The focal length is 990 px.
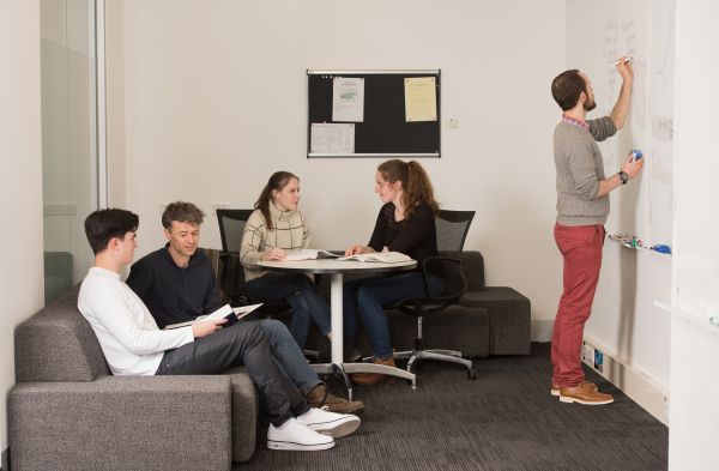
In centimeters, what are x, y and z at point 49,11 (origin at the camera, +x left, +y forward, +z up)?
(136, 434, 98)

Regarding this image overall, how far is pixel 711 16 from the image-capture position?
2.73 meters

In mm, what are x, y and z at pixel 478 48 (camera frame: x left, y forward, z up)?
(-785, 6523, 1231)

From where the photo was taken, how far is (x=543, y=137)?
654cm

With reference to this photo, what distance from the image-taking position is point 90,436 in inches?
140

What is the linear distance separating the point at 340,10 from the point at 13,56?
3.17 m

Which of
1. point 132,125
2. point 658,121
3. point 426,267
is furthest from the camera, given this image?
point 132,125

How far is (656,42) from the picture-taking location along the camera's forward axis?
4512mm

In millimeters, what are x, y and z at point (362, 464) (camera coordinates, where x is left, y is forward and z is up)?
(-12, 3941, -911)

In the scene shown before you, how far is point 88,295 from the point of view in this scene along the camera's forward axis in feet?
12.4

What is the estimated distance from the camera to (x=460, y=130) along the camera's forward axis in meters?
6.52

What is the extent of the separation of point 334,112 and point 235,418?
3.03 metres

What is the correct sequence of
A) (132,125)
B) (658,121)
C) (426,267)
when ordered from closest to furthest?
(658,121), (426,267), (132,125)

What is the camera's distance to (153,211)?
21.2 ft

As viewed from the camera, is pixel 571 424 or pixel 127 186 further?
pixel 127 186

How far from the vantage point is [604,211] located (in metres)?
4.72

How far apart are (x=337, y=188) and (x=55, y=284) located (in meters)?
2.50

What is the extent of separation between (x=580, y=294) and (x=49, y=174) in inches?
99.1

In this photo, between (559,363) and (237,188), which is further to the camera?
(237,188)

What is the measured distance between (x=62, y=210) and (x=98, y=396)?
132 cm

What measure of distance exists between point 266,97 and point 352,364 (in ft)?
7.02

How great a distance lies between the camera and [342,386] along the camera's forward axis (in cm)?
525
